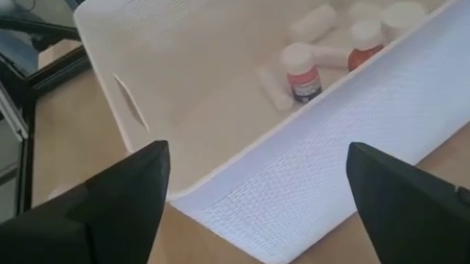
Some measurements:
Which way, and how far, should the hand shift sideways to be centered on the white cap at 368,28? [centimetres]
right: 13 cm
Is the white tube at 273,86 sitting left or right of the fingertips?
right
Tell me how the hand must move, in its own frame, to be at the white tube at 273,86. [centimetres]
right: 5 cm, down: 8 cm and forward: 36 cm
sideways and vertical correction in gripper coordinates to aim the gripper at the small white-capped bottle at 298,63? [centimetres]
right: 7 cm and down: 4 cm
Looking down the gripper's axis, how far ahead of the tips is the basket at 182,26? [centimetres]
37 cm
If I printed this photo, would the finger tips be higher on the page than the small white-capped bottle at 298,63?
no
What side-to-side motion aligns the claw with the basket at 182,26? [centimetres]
left: 7 cm
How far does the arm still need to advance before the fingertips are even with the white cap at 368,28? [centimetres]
27 cm
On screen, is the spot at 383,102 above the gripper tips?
yes
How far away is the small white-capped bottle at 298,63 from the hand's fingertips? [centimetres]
31 cm
